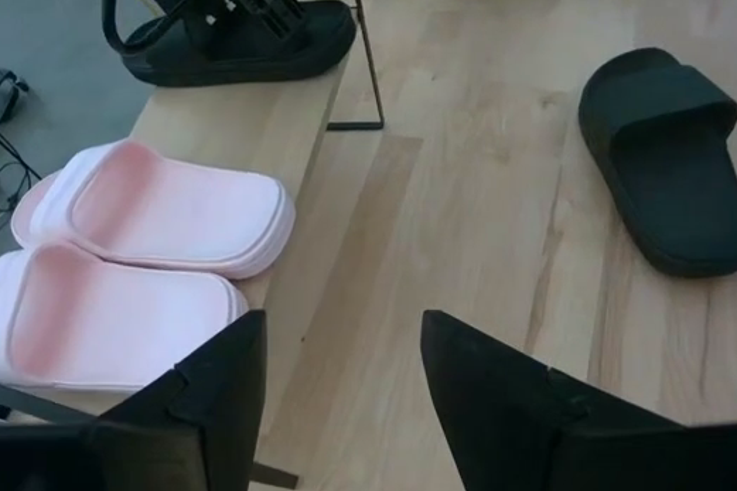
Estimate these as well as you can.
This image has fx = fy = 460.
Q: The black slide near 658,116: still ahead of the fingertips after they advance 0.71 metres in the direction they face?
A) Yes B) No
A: B
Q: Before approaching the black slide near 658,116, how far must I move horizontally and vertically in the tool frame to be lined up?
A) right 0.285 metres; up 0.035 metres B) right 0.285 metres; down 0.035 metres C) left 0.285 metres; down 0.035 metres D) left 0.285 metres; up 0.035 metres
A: A
